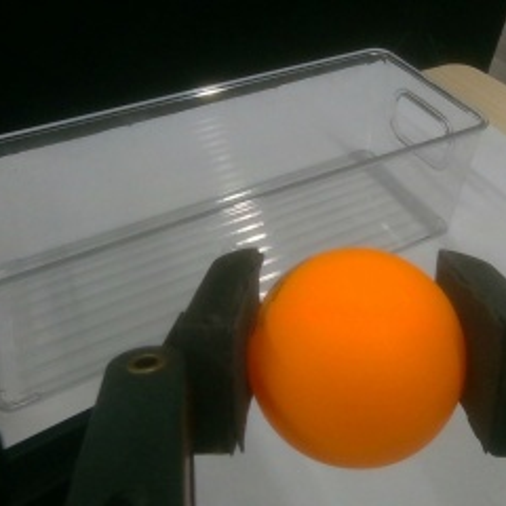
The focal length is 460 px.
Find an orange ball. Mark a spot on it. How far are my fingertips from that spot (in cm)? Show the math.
Where the fingertips would meet: pixel (341, 279), depth ≈ 11.2 cm
Orange ball: pixel (357, 363), depth ≈ 7.2 cm
Forward = object depth - fingertip depth = 7.2 - 11.2 = -4.0 cm
Right of the fingertips ≈ -0.1 cm
Down from the fingertips ≈ 1.1 cm
Straight-line distance = √(forward² + right² + down²) = √((-4.0)² + (-0.1)² + 1.1²) = 4.1 cm
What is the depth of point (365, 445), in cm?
7.4
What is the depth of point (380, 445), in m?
0.07
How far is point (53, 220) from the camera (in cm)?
25.1
